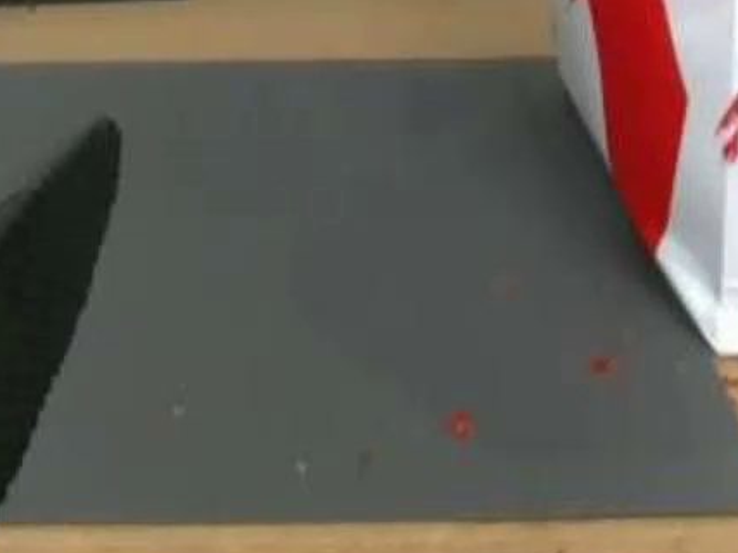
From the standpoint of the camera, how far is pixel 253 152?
521mm

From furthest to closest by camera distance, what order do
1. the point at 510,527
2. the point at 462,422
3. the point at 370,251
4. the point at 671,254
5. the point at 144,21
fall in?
the point at 144,21
the point at 370,251
the point at 671,254
the point at 462,422
the point at 510,527

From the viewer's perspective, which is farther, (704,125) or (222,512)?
(704,125)

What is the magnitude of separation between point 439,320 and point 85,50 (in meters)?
0.434

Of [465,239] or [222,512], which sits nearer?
[222,512]

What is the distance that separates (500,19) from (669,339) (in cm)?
42.4

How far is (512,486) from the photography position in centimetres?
30.1

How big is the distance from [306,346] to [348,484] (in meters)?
0.073

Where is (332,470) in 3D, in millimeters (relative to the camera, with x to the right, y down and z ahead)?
(-12, 51, 309)

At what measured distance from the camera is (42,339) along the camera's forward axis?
0.343ft

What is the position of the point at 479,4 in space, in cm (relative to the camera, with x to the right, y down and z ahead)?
(10.6, -19.5, 78.4)

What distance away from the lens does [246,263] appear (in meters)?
0.420

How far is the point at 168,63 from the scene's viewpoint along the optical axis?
660mm

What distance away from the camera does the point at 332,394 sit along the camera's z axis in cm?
34.1

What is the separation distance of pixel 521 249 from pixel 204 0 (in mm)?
484

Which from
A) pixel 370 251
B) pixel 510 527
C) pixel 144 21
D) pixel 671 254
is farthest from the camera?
pixel 144 21

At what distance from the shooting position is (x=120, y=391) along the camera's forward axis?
34.4 cm

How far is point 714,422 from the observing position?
1.058ft

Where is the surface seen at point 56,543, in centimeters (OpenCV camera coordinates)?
(-10.1, 6.4, 28.6)

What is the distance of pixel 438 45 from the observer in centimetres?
68.8

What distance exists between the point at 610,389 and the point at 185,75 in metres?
0.409

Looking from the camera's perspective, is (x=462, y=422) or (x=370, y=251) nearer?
(x=462, y=422)

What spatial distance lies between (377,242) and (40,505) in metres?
0.192
